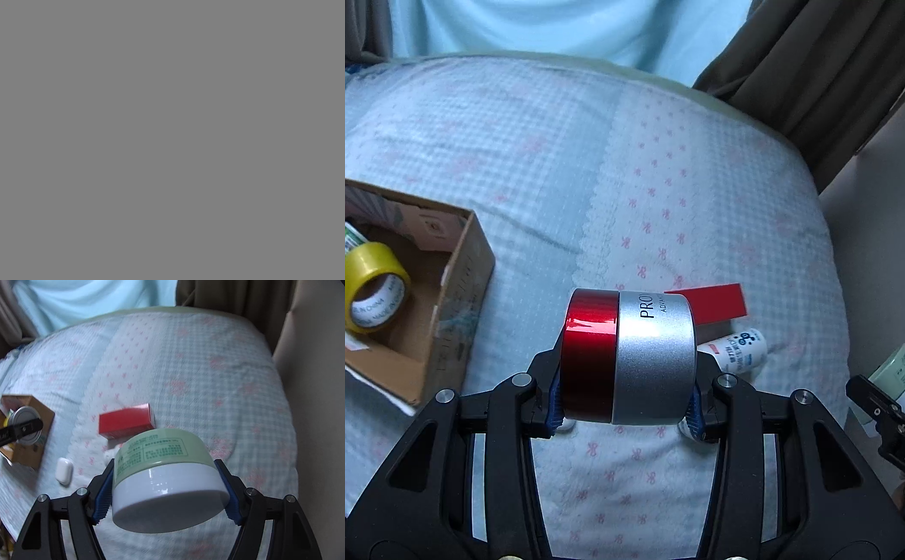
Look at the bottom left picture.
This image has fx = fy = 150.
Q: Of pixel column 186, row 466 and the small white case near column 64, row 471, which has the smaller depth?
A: pixel column 186, row 466
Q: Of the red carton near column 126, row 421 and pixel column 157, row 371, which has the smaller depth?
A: the red carton near column 126, row 421
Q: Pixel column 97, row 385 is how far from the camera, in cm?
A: 33.0 cm
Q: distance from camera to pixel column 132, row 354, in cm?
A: 36.2 cm
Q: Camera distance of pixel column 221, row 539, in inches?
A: 7.1 in
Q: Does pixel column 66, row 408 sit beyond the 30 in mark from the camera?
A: no
